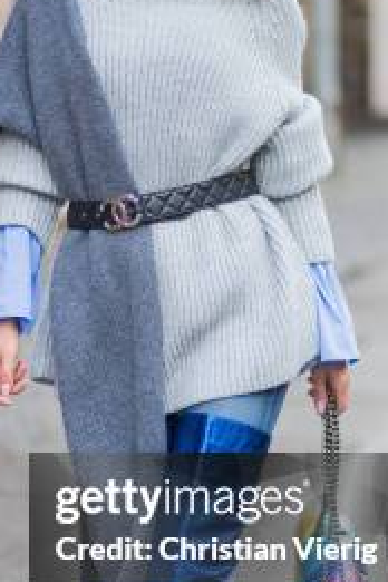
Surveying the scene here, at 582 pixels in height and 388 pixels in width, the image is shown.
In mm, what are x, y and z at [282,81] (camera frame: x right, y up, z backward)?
(139, 332, -5580)

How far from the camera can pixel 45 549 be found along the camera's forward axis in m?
8.22

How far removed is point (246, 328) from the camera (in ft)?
18.1

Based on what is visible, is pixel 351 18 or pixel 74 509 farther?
pixel 351 18

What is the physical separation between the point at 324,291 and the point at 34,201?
1.60 ft

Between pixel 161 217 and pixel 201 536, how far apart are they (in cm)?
50

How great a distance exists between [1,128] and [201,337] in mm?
466

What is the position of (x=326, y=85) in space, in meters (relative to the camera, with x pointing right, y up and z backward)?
(0.81, 1.25, -21.42)

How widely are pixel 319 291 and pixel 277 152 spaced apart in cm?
24

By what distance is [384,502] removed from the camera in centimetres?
997

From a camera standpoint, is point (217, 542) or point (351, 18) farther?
point (351, 18)

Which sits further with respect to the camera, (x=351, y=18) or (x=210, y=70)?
(x=351, y=18)

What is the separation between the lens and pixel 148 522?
18.1 ft

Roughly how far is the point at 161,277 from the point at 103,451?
0.97ft

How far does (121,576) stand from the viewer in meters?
5.57

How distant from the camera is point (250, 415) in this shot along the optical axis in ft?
18.3

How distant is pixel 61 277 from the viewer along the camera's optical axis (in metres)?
5.62

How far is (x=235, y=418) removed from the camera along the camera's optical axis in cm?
555

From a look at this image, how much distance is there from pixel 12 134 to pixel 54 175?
10cm

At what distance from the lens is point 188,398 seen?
5514 millimetres

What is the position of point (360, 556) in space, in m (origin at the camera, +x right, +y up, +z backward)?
(0.27, -0.42, -5.64)
